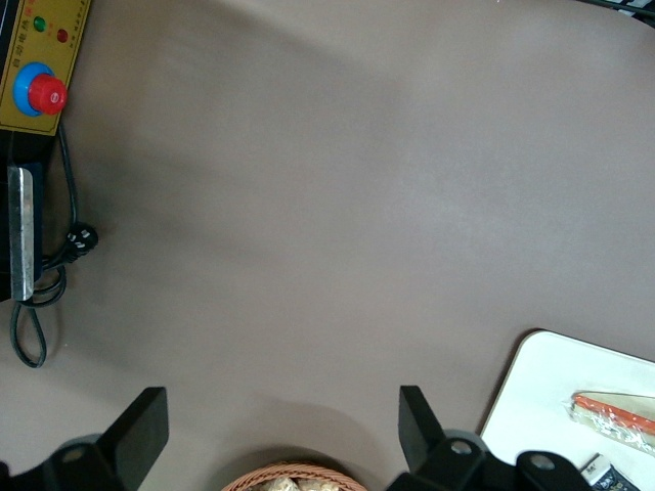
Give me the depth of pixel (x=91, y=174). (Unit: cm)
about 52 cm

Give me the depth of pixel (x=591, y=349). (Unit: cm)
about 53 cm

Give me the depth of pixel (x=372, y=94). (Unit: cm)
about 50 cm

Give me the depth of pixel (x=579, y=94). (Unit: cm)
about 49 cm

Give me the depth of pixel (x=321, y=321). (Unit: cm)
about 54 cm

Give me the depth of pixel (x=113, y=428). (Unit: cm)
about 11 cm

